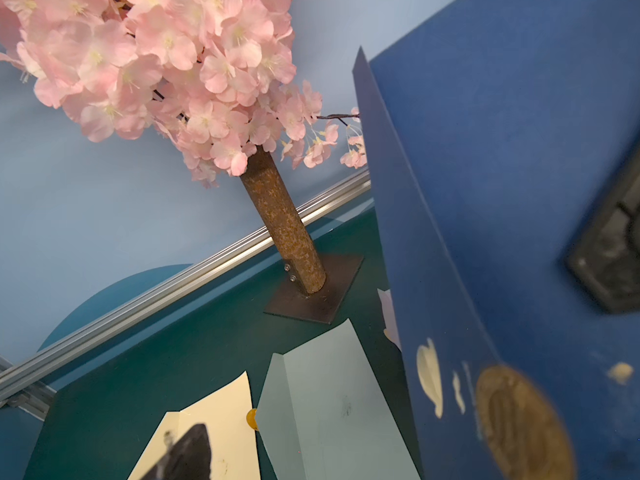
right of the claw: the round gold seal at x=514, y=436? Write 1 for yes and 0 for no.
1
